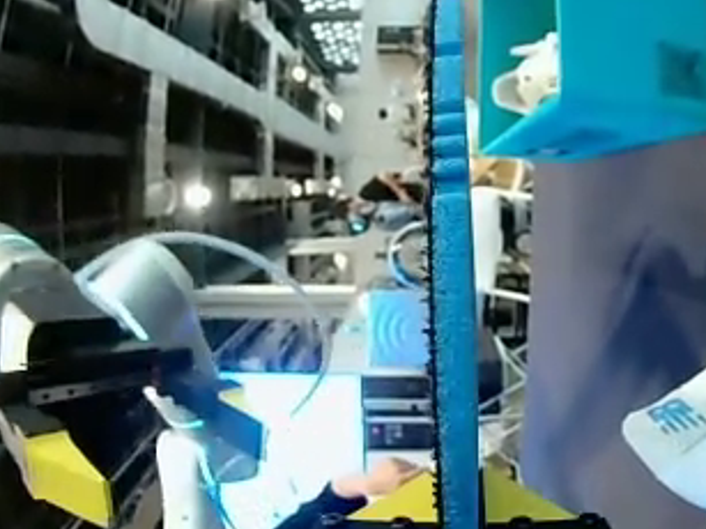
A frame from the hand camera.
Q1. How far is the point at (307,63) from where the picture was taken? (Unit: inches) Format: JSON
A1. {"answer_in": 305.2}

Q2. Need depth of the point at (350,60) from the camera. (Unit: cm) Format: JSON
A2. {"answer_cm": 748.7}

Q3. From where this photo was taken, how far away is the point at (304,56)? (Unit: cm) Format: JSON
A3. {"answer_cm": 773.4}

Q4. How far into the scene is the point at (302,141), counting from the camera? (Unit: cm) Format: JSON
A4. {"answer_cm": 783.0}

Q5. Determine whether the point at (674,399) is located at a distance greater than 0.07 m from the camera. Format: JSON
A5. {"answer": true}

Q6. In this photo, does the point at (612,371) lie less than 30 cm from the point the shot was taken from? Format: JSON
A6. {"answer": false}

